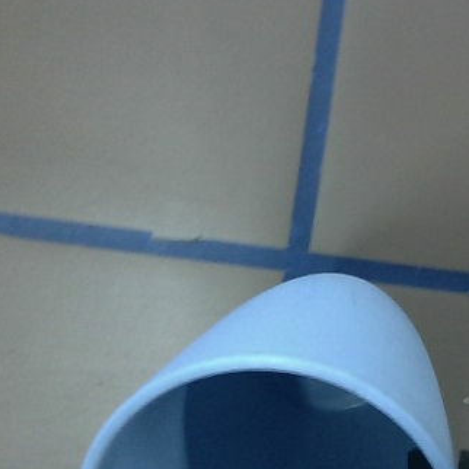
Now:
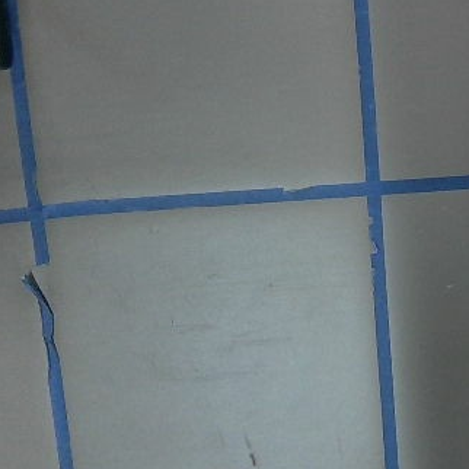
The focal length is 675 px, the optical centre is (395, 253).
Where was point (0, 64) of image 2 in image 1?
out of view
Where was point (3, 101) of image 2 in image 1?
out of view
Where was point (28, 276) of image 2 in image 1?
out of view
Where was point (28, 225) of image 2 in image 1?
out of view
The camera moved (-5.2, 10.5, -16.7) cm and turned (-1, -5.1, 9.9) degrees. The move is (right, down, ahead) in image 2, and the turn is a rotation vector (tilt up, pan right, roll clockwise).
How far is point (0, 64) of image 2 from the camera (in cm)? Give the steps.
Match in image 1: out of view, so can't triangulate
Depth ≈ 46.4 cm
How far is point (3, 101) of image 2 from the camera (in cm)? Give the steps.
Match in image 1: out of view, so can't triangulate
Depth ≈ 47.1 cm
